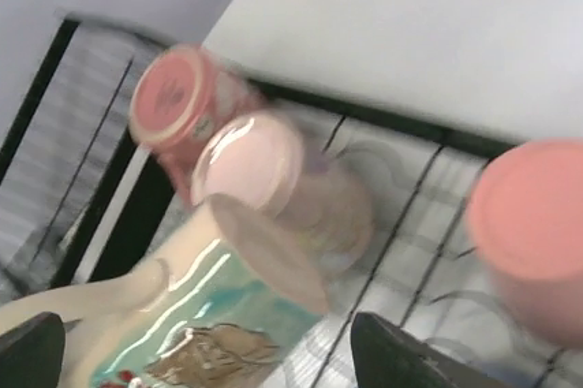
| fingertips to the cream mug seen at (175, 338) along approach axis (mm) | 28 |
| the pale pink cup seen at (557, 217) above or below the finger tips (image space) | above |
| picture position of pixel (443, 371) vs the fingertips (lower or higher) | lower |
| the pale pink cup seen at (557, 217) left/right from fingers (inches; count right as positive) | 5 |
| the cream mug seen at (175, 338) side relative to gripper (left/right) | left |
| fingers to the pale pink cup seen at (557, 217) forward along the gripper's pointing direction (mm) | 64 |
